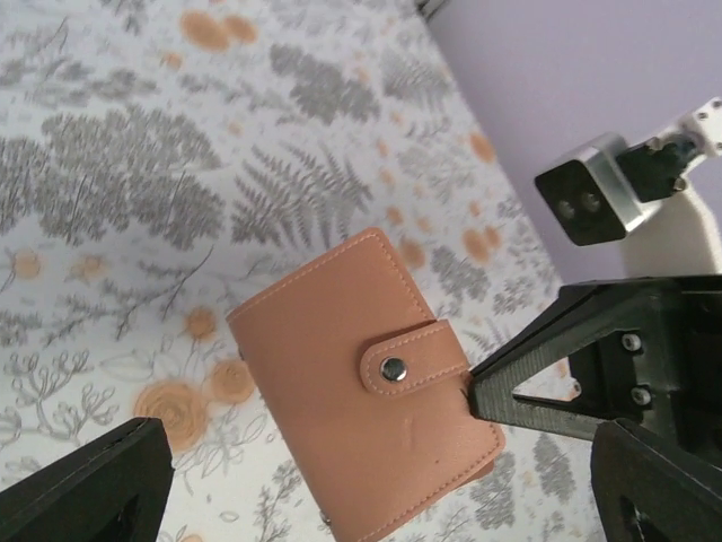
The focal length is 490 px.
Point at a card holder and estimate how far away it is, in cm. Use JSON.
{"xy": [352, 355], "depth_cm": 18.6}
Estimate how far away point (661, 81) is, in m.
0.572
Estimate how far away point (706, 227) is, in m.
0.196
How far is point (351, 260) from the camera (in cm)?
19.1
